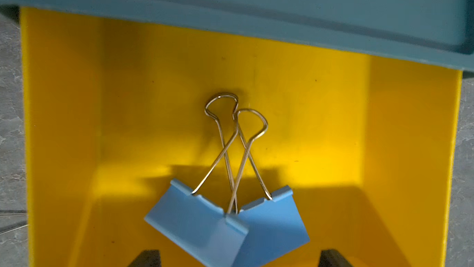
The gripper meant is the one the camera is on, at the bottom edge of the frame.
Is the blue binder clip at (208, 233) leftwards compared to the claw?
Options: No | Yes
Yes
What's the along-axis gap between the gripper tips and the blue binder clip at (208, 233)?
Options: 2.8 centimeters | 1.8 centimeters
2.8 centimeters
